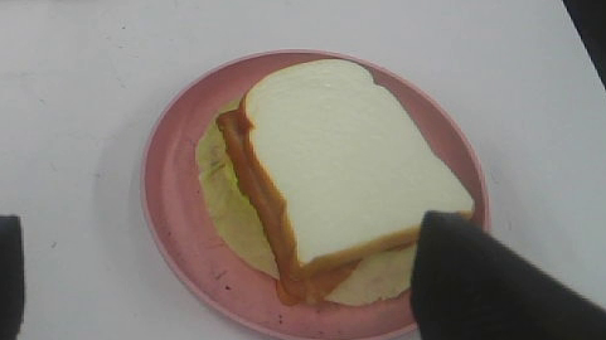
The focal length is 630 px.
<question>distance from fingertips to the pink plate at (x=175, y=221)? Use cm. No need to be exact. Say it as you would aloud.</question>
<answer>Twenty-seven centimetres</answer>
<question>What lateral offset separates the sandwich at (x=339, y=170) from the gripper's fingertips? Use cm. No need to be exact. Say it as you would aloud.</question>
<answer>Seven centimetres to the right</answer>
<question>If the hand keeps moving straight where it points, how far until the fingertips are level with the sandwich at (x=339, y=170)? Use cm. No need to be exact. Say it as you would aloud.</question>
<answer>Twenty-two centimetres</answer>
